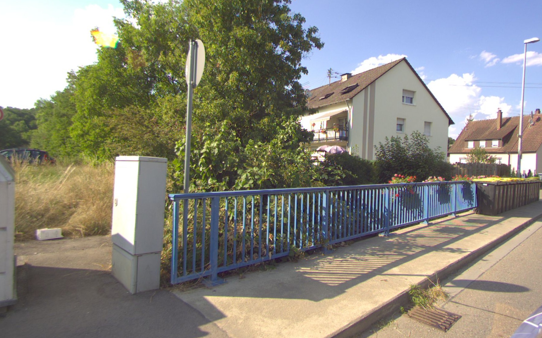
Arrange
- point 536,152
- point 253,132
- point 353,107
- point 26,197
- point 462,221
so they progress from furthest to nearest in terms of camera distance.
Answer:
point 536,152
point 353,107
point 253,132
point 462,221
point 26,197

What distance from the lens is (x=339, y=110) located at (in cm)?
2772

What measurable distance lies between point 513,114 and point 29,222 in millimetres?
59713

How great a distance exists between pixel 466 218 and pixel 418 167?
34.6 ft

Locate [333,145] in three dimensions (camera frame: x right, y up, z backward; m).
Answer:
(5.32, 1.93, -27.31)

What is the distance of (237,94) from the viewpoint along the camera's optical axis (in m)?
13.4

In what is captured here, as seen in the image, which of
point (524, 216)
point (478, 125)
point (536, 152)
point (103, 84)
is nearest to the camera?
point (524, 216)

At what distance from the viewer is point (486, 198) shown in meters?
9.87

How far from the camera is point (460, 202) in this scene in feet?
30.9

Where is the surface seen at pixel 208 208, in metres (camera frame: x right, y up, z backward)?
(-1.06, -0.65, -5.53)

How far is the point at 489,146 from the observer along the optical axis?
47417 mm

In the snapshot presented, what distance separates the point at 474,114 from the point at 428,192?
228 ft

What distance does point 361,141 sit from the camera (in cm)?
2738

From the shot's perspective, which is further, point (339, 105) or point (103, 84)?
point (339, 105)

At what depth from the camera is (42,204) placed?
6624mm

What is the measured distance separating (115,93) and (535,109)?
5226 cm

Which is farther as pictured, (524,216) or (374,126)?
(374,126)

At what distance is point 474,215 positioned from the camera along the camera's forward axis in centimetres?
931

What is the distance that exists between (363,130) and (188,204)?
81.3 ft

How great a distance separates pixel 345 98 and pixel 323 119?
2474mm

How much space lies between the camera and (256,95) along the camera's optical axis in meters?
15.4

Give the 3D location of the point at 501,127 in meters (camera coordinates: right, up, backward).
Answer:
(34.70, 5.98, -47.83)

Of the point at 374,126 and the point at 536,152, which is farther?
the point at 536,152
